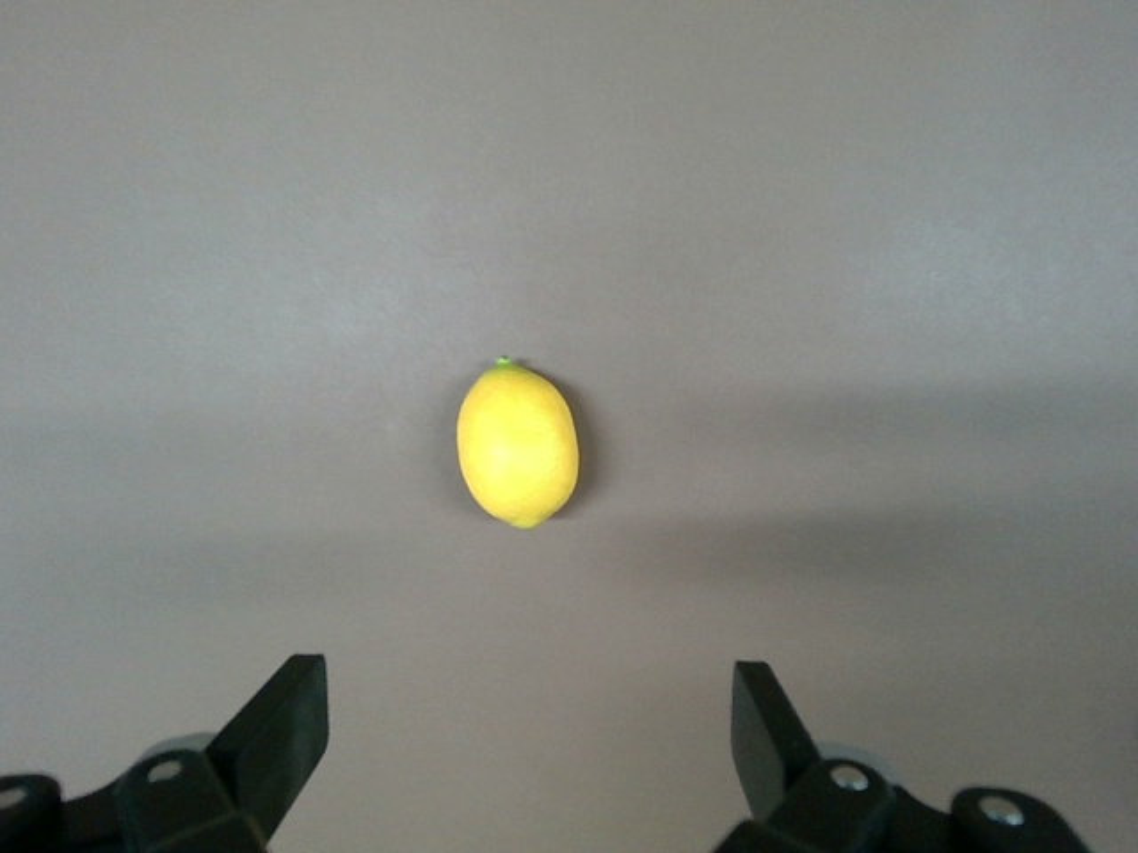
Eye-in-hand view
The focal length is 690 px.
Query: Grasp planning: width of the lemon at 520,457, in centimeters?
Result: ~7.6 cm.
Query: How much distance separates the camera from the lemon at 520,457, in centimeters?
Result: ~35.2 cm.
